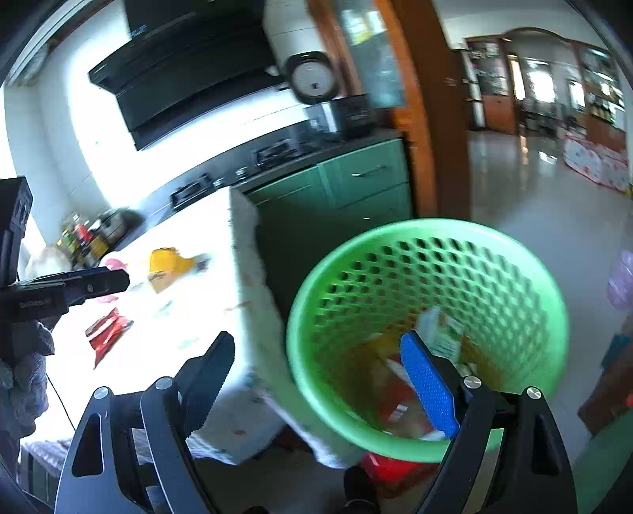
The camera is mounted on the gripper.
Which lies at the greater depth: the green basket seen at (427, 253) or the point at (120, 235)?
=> The point at (120, 235)
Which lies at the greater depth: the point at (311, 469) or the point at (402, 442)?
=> The point at (311, 469)
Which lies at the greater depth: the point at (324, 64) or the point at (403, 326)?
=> The point at (324, 64)
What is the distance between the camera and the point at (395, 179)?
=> 100.7 centimeters
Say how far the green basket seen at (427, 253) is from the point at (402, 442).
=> 25.0 centimeters
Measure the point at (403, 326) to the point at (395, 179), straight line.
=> 82.9 centimeters
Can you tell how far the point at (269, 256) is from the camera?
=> 102.3 centimeters
